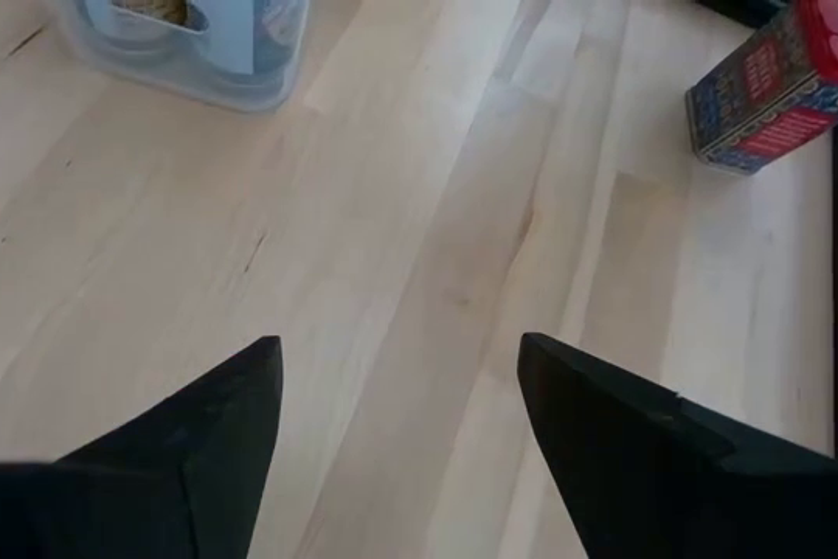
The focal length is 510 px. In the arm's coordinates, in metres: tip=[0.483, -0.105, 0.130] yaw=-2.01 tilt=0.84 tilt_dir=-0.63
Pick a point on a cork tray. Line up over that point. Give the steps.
Cork tray: at (186, 55)
Spot straight below the gripper: (312, 449)
Error right in the image ≈ -0.076 m
Error up in the image ≈ 0.185 m
Image right, in the arm's axes = (cos(yaw), sin(yaw)) = (cos(-2.01), sin(-2.01)) = (-0.425, -0.905)
Image up, in the arm's axes = (-sin(yaw), cos(yaw)) = (0.905, -0.425)
Move = error right × image right + error up × image up = -0.076 × (-0.425, -0.905) + 0.185 × (0.905, -0.425) = (0.200, -0.010) m
Target = tip + move = (0.483, -0.105) + (0.200, -0.010) = (0.683, -0.115) m
Distance to move = √(0.200² + (-0.010)²) = 0.200 m
Lined up before moving (within 0.02 m)? 0.200 ≥ 0.02, so no
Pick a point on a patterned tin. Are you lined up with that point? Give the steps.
Patterned tin: at (768, 93)
Spot straight below the gripper: (312, 449)
Error right in the image ≈ 0.242 m
Error up in the image ≈ 0.188 m
Image right, in the arm's axes = (cos(yaw), sin(yaw)) = (cos(-2.01), sin(-2.01)) = (-0.425, -0.905)
Image up, in the arm's axes = (-sin(yaw), cos(yaw)) = (0.905, -0.425)
Move = error right × image right + error up × image up = 0.242 × (-0.425, -0.905) + 0.188 × (0.905, -0.425) = (0.067, -0.299) m
Target = tip + move = (0.483, -0.105) + (0.067, -0.299) = (0.550, -0.404) m
Distance to move = √(0.067² + (-0.299)²) = 0.306 m
Lined up (within 0.02 m)? 0.306 ≥ 0.02, so no
